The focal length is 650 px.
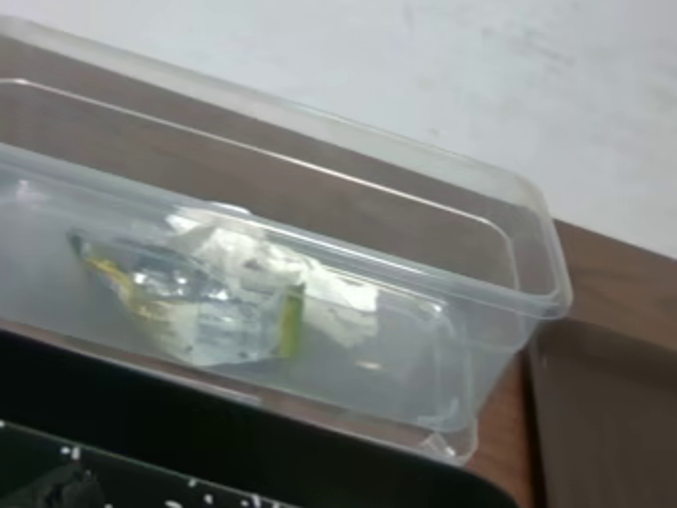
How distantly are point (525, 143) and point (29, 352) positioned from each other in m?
0.465

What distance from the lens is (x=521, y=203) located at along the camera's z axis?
1.214ft

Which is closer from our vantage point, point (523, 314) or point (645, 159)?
point (523, 314)

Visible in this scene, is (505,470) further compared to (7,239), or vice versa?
(505,470)

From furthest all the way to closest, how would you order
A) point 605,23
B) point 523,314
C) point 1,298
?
point 605,23 → point 1,298 → point 523,314

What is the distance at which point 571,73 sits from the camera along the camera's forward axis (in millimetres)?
560

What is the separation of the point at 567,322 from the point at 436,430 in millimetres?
177

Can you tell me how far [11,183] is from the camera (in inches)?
10.73

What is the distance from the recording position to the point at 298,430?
270 mm

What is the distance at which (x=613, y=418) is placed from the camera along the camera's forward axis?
38.7 cm

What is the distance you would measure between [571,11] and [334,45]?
0.205 metres

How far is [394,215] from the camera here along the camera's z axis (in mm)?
403

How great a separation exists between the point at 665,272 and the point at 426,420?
383 millimetres

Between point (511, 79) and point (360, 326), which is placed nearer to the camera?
point (360, 326)

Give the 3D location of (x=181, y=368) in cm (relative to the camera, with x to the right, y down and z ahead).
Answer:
(-7.6, 5.6, 32.4)

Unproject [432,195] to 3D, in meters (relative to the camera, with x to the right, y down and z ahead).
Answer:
(0.058, -0.035, 0.392)

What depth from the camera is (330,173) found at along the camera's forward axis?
0.396 metres

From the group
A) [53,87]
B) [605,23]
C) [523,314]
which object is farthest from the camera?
[605,23]

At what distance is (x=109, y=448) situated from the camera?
280 mm

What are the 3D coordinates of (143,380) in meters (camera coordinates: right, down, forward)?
(-0.078, 0.051, 0.270)

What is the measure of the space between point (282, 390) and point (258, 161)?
0.472 feet

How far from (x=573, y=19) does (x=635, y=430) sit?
0.345 meters

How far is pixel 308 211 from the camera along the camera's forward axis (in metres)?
0.410
